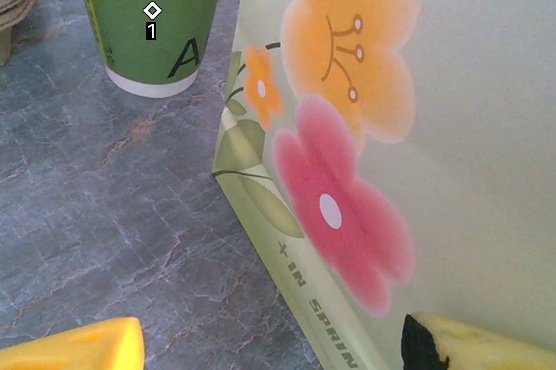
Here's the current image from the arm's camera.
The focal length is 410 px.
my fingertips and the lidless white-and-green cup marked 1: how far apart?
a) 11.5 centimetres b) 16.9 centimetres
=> b
